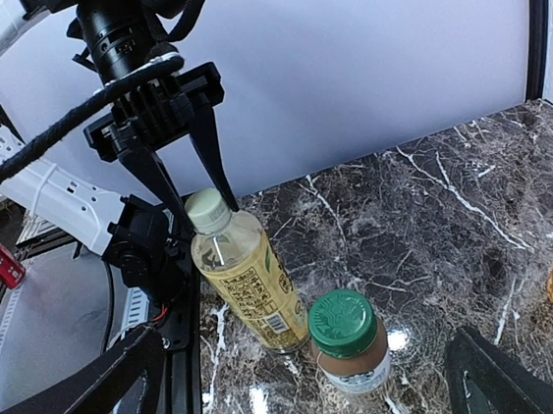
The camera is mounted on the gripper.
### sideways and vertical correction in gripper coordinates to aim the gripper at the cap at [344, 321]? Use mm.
right by 22 mm, then down by 64 mm

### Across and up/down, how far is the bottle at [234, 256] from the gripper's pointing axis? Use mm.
left by 52 mm, then down by 64 mm

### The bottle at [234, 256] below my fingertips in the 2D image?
no

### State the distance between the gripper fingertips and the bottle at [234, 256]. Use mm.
151 mm

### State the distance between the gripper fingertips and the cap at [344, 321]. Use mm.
94 mm

